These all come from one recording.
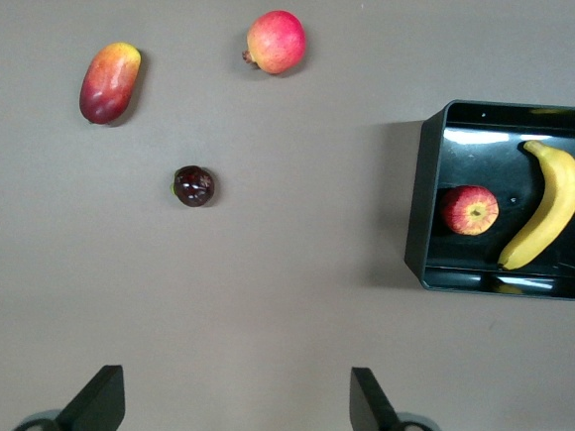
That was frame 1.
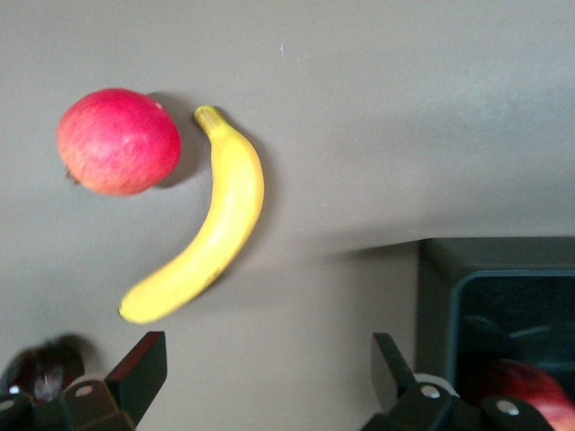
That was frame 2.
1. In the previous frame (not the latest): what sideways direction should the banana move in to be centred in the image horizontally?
Left
